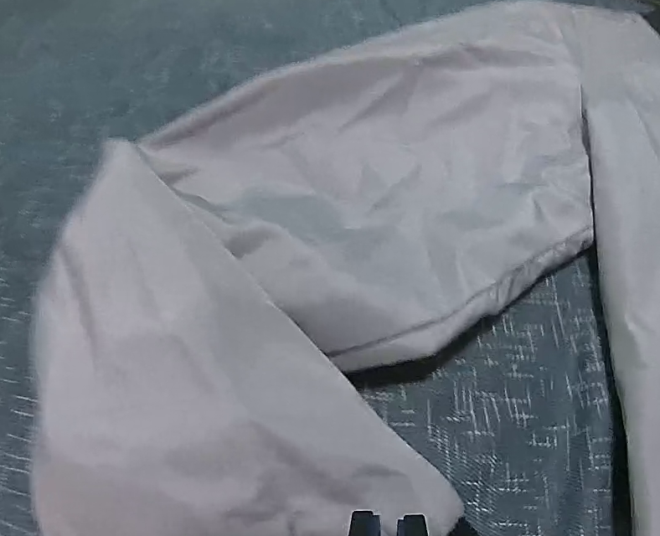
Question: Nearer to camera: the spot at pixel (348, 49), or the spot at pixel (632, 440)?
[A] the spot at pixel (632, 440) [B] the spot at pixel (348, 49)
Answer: [A] the spot at pixel (632, 440)

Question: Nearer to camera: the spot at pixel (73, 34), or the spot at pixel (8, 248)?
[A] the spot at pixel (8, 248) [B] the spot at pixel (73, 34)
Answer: [A] the spot at pixel (8, 248)

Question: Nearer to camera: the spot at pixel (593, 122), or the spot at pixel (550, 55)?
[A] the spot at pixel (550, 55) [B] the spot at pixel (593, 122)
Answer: [B] the spot at pixel (593, 122)

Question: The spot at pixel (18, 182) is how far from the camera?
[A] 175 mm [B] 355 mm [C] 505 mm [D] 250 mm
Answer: [D] 250 mm

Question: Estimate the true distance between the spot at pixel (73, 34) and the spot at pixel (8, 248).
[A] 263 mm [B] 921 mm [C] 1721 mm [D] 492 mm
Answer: [A] 263 mm

